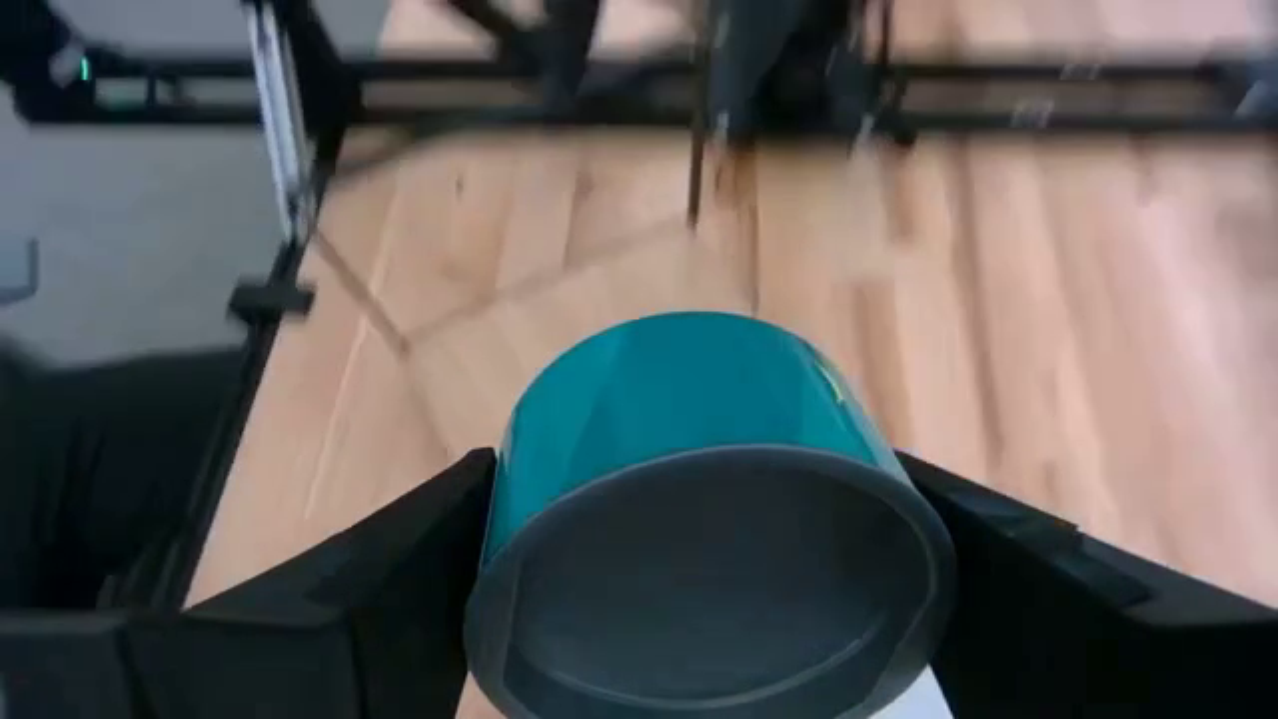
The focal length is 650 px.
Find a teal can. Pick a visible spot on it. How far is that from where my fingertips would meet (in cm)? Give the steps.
Where the fingertips would meet: pixel (697, 473), depth: about 10.9 cm
Teal can: pixel (715, 582), depth: about 9.0 cm
Forward = object depth - fingertip depth = 9.0 - 10.9 = -1.9 cm
Right of the fingertips: about 0.1 cm
Down from the fingertips: about 1.2 cm
Straight-line distance = sqrt(forward^2 + right^2 + down^2) = sqrt((-1.9)^2 + 0.1^2 + 1.2^2) = 2.2 cm
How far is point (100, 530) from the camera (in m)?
0.389
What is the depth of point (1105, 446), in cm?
38.5
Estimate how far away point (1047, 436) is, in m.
0.389
